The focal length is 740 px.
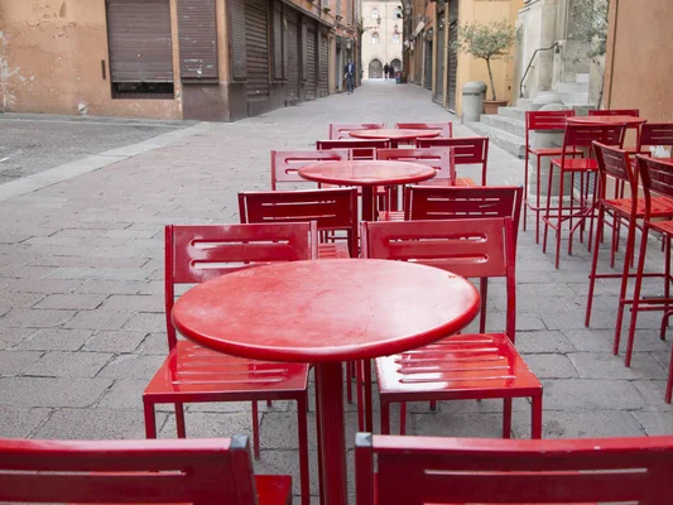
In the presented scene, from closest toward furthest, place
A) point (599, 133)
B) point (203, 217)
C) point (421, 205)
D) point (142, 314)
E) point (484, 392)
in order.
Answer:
point (484, 392)
point (421, 205)
point (142, 314)
point (599, 133)
point (203, 217)

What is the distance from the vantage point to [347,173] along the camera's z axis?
14.0 ft

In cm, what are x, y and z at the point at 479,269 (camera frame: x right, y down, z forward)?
(51, 6, 262)

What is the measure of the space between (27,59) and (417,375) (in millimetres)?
19453

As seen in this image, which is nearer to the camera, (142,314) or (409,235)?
(409,235)

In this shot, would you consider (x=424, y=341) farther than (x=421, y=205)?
No

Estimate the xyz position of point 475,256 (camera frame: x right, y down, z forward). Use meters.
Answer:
(0.50, 0.02, 2.64)

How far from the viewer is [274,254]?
2556 millimetres

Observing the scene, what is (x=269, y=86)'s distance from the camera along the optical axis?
23.5m

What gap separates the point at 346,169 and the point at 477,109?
517 inches

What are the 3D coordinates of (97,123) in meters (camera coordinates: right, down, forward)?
(-5.74, -3.11, 17.77)

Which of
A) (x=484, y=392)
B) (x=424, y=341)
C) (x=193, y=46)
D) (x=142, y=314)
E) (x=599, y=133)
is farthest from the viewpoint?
(x=193, y=46)

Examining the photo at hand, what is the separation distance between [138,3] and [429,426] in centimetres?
1767

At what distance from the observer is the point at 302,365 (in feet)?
7.60

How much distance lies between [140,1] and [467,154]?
49.1ft

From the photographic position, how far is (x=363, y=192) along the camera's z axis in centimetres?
432

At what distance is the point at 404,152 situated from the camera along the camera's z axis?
5.13 m

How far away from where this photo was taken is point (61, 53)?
18902mm

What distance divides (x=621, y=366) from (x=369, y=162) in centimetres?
201

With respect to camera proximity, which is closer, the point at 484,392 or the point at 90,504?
the point at 90,504

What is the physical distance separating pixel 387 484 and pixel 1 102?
20.9 metres

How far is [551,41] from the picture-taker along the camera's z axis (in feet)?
44.1

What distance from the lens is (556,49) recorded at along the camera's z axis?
13078 millimetres
